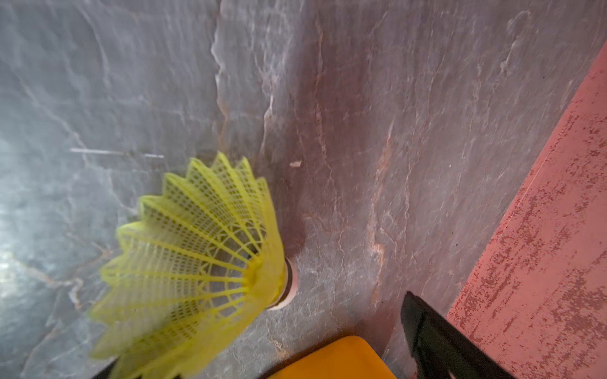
The hand-frame displacement from the fingertips to the neon yellow shuttlecock is 5.0cm to the left, 0.6cm up and 1.2cm forward.
